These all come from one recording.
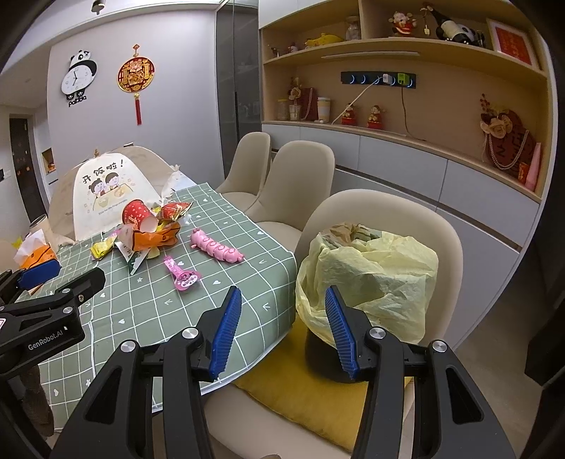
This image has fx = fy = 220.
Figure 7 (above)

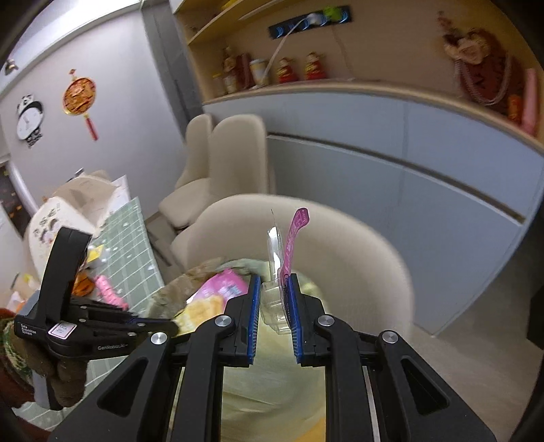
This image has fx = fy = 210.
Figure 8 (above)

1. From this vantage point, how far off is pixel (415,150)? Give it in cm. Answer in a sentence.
I'd say 43.5 cm.
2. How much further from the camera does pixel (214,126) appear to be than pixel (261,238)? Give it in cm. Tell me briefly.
94.3 cm farther.
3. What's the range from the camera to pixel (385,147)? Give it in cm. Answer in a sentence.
Pixel (385,147) sits about 51.0 cm away.
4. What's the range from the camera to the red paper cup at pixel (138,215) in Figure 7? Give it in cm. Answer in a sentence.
I'd estimate 40.3 cm.
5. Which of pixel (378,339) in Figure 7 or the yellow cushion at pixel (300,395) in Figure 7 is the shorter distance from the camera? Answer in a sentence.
Pixel (378,339) in Figure 7 is closer to the camera.
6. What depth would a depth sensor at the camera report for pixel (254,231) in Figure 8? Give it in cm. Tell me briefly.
Approximately 27.6 cm.
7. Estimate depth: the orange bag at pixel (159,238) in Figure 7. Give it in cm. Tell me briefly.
40.1 cm or so.
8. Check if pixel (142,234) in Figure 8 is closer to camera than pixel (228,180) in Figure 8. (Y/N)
Y
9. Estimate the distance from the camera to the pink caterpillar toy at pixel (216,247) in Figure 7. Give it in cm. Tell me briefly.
Maybe 43.3 cm.
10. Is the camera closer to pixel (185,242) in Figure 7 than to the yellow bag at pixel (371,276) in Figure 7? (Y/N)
N
